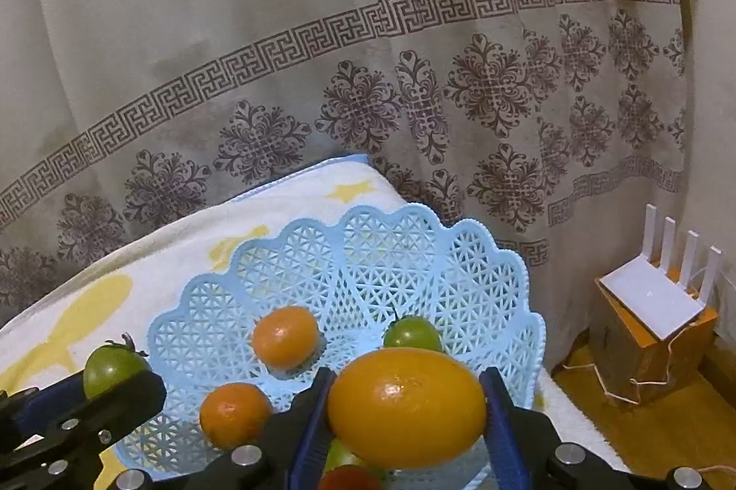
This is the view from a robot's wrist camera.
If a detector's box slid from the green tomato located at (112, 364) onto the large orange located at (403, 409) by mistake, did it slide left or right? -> right
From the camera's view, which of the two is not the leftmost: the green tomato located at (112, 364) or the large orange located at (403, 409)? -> the large orange
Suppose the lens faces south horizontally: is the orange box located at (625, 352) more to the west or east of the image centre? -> west
